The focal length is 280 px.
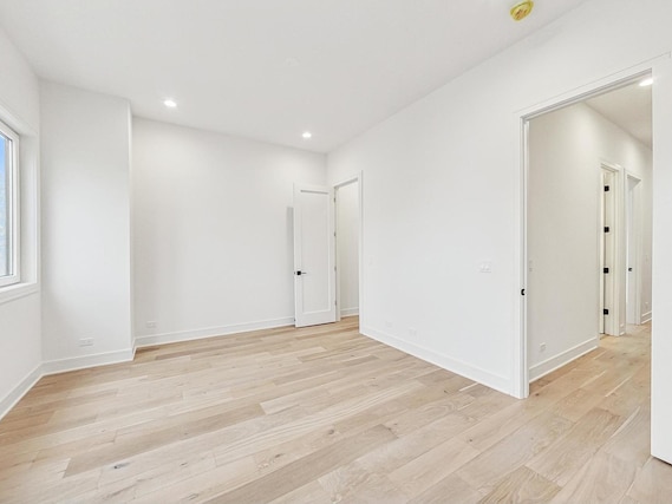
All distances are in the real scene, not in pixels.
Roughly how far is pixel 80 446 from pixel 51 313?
1.73 metres

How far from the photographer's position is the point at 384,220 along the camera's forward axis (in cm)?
373

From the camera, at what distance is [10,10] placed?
6.35 feet

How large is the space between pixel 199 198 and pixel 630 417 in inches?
191

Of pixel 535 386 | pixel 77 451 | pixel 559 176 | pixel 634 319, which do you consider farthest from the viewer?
pixel 634 319

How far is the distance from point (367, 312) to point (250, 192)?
2509mm

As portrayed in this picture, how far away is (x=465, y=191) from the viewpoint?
274 centimetres

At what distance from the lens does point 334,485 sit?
148cm

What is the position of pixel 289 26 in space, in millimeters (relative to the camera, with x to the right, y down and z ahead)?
(-352, -1708, 2128)

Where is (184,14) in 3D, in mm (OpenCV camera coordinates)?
(-1088, -1704, 2001)

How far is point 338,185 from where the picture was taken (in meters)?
4.71

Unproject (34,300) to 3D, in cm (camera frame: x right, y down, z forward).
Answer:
(-286, 46, 261)

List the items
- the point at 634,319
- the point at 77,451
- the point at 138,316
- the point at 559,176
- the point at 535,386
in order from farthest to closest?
the point at 634,319 → the point at 138,316 → the point at 559,176 → the point at 535,386 → the point at 77,451

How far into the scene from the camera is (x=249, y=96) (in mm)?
3080

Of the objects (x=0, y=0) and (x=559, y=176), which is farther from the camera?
(x=559, y=176)

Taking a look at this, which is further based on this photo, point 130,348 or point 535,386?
point 130,348

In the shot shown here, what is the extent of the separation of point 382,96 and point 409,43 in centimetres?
83

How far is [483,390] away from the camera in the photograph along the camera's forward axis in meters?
2.48

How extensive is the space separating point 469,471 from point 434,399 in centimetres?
75

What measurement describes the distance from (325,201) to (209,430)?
3.57 metres

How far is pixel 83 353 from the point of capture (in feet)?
9.49

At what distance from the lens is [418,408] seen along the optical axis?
7.20 feet
